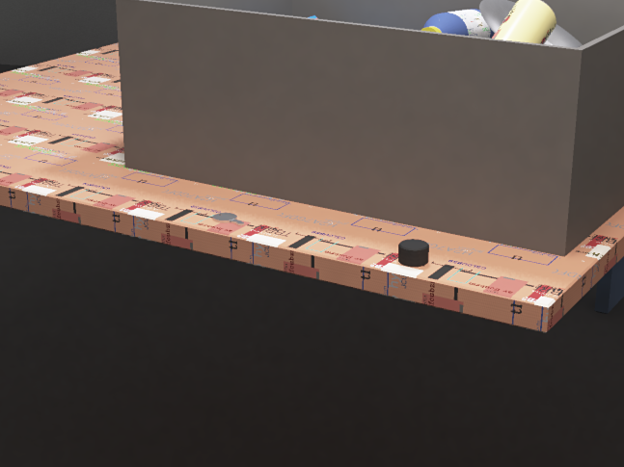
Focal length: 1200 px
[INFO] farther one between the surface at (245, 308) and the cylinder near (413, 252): The surface at (245, 308)
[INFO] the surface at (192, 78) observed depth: 1.5 metres
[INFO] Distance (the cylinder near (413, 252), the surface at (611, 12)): 0.5 metres
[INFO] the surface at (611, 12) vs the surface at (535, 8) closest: The surface at (535, 8)
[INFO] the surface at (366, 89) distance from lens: 1.3 metres
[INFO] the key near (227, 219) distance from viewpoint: 1.4 metres
